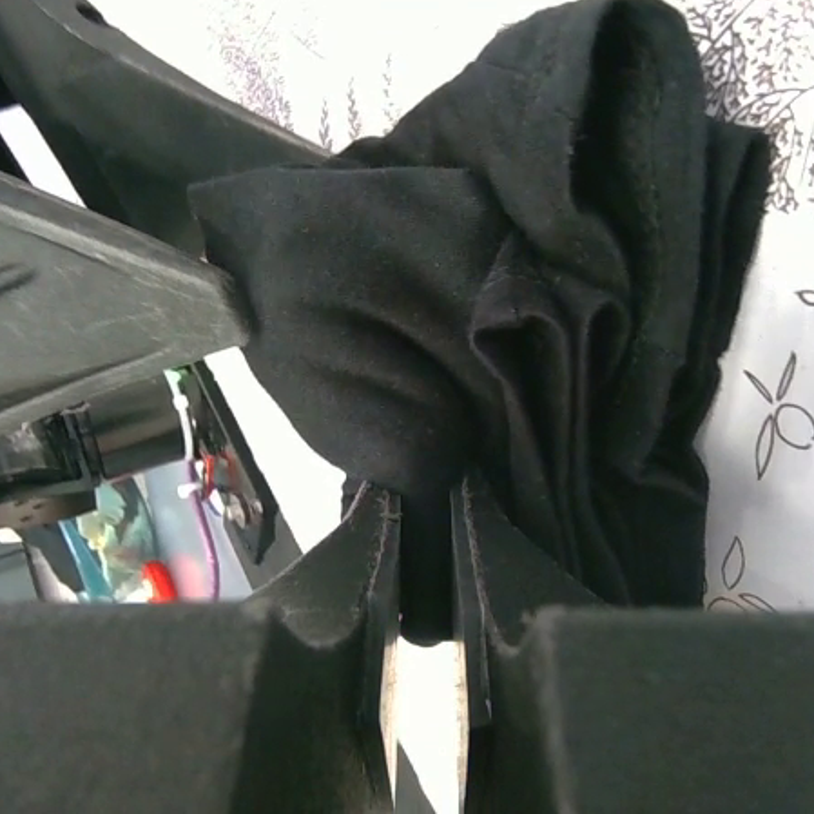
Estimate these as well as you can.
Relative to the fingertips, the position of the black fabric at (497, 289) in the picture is higher.
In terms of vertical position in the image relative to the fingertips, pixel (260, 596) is further down.
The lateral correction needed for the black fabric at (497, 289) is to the right.
